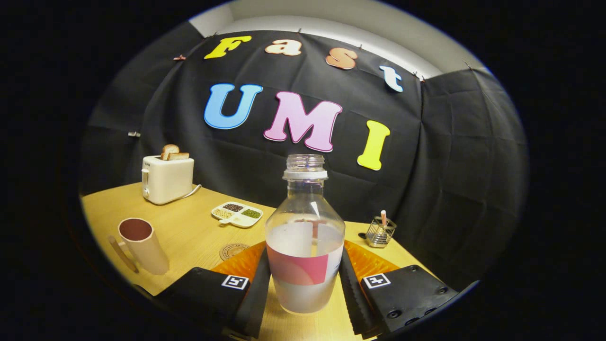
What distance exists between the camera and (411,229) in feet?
2.327

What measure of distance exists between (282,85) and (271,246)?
83.9 centimetres

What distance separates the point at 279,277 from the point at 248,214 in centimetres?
38.5

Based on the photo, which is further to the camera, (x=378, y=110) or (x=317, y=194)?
(x=378, y=110)

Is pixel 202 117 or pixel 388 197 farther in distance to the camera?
pixel 388 197

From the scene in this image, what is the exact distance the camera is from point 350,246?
0.399 feet

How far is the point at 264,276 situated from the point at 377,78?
44.37 inches

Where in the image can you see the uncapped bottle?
(304, 246)

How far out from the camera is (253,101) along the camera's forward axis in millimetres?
668

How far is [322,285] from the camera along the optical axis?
0.094m

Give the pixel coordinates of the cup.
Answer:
(142,245)

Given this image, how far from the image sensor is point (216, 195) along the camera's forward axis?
0.561 meters

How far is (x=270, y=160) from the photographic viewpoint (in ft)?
2.351

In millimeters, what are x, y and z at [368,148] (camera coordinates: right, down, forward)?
(319, -169, 758)

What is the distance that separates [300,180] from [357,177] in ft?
2.353

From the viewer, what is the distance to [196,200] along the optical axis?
483mm

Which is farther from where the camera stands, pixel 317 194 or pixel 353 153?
pixel 353 153

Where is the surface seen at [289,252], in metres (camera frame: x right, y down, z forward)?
(-0.012, 0.057, 0.091)

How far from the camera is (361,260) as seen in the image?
96mm
